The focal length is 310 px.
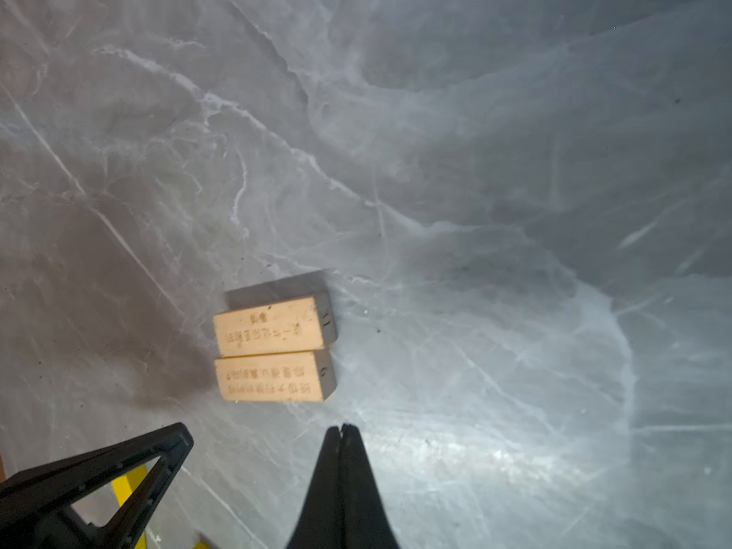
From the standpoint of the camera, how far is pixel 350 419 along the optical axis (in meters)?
0.17

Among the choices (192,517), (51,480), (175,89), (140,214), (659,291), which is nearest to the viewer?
(659,291)

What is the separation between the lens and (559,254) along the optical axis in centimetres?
12.0

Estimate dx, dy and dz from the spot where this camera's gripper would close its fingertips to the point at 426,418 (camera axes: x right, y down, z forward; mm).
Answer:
(36, 16, 55)

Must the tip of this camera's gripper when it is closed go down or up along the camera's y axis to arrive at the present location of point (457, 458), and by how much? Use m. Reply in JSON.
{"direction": "down", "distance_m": 0.030}

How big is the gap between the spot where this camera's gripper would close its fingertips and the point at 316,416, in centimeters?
8.7

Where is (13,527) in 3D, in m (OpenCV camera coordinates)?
(-0.147, 0.099, 0.119)

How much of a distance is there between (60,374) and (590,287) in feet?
1.50

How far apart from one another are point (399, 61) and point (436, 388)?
13.6 cm

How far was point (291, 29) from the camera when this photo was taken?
0.492ft

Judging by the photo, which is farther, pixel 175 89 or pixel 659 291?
pixel 175 89

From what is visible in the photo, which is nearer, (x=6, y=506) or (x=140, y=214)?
(x=6, y=506)

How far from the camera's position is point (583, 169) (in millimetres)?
114

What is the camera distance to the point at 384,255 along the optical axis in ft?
0.48

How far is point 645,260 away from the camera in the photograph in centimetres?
11.1

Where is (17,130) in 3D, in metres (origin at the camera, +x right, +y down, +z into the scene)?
(-0.352, -0.136, 0.279)

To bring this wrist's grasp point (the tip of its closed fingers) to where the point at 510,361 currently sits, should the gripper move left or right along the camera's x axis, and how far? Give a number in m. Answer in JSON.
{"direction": "right", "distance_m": 0.067}

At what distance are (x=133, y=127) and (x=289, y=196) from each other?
14.7 centimetres

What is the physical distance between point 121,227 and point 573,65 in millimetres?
292

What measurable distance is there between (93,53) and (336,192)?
0.778 ft

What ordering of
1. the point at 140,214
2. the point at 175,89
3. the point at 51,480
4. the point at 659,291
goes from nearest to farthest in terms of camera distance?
the point at 659,291 → the point at 51,480 → the point at 175,89 → the point at 140,214

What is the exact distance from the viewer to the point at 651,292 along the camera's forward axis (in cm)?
11.2

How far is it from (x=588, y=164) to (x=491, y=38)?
57 millimetres

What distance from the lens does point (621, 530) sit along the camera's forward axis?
12.5 centimetres

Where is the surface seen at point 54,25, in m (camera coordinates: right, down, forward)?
(-0.261, -0.195, 0.232)

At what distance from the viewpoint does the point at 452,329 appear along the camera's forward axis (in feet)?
0.46

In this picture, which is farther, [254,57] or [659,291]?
[254,57]
